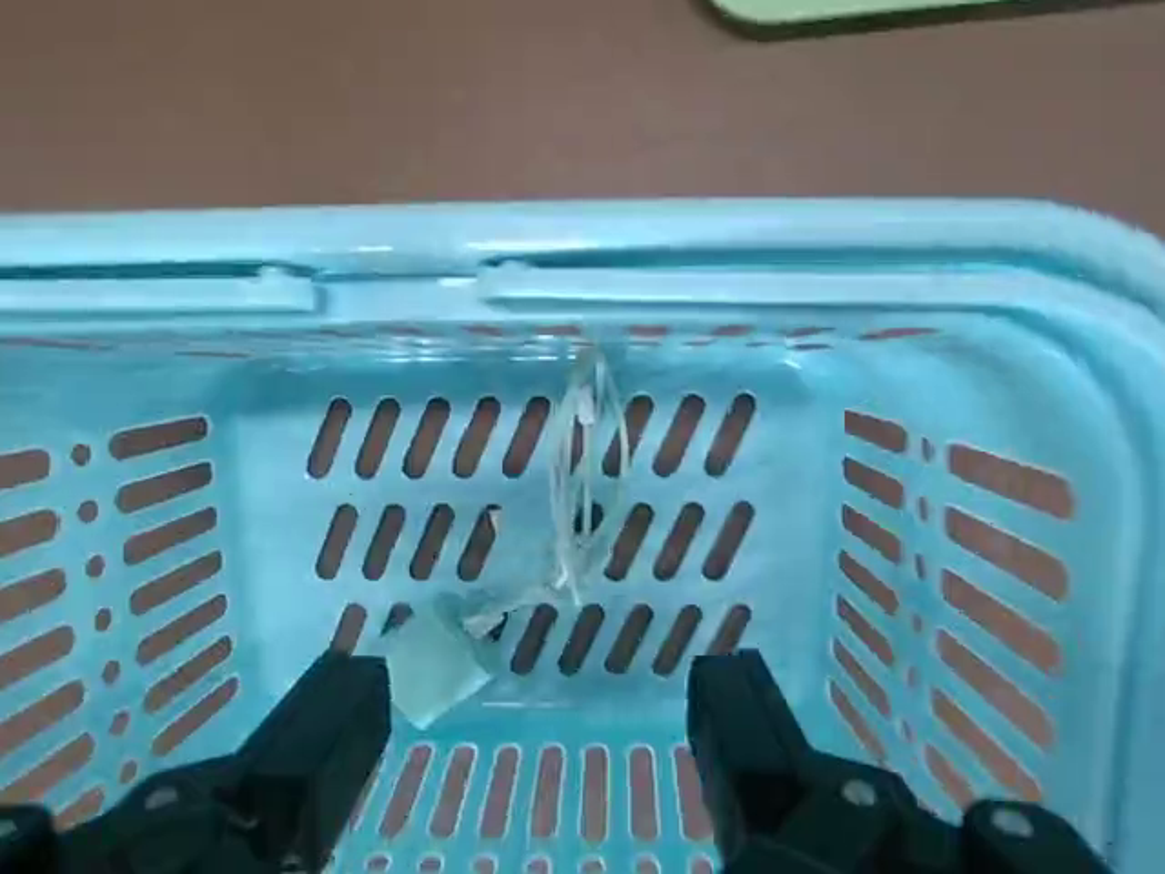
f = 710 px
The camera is 30 centimeters above the table.
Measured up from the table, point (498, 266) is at 17 centimeters.
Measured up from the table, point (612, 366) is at 0 centimeters.
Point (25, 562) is 10 centimeters above the table.
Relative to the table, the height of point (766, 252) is 17 centimeters.
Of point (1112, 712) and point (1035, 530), point (1112, 712) is higher.
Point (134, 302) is 17 centimeters above the table.
